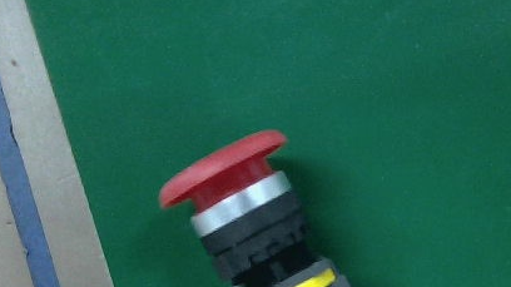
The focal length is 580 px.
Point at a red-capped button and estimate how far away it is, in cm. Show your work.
Position in the image: (232, 168)
Opposite edges: (163, 206), (286, 139)
Span in the image = √((286 − 163)² + (206 − 139)²) = 140 px
Actual span ≈ 3.9 cm
Distance from the camera = focal length × actual span ÷ span in the image = 580 × 3.9 ÷ 140 = 16.2 cm
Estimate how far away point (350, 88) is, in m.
0.177
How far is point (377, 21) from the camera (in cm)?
17.8
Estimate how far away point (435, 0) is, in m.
0.179
